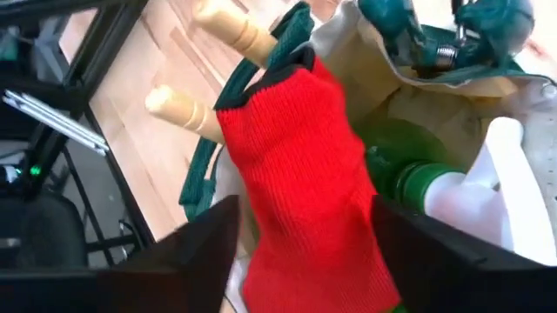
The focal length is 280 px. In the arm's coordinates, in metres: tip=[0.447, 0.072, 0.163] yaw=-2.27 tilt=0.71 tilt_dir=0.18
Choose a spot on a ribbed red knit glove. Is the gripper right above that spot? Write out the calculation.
Ribbed red knit glove: at (304, 174)
Where the gripper would land: (311, 204)
Gap right in the picture: about -0.001 m
Gap up in the picture: about 0.012 m
Picture right, in the arm's axes = (cos(yaw), sin(yaw)) = (cos(-2.27), sin(-2.27)) = (-0.644, -0.765)
Picture up, in the arm's axes = (-sin(yaw), cos(yaw)) = (0.765, -0.644)
Move = gap right * picture right + gap up * picture up = -0.001 * (-0.644, -0.765) + 0.012 * (0.765, -0.644) = (0.010, -0.007) m
New position = tip + move = (0.447, 0.072) + (0.010, -0.007) = (0.457, 0.065) m
Length of the move = sqrt(0.010^2 + (-0.007)^2) = 0.012 m
Lined up (within 0.02 m)? 0.012 < 0.02, so yes
